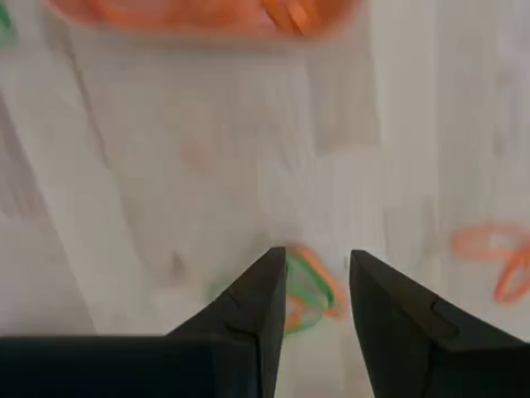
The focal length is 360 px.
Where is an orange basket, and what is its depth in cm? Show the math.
Position in the image: (262, 20)
Opposite edges: (65, 20), (346, 20)
Apparent size = 346 - 65 = 281 px
True size: about 17.0 cm
Depth = focal length * true size / apparent size = 360 * 17.0 / 281 = 21.8 cm
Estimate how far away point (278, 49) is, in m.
0.231
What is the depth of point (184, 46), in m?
0.221
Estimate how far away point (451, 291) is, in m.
0.314
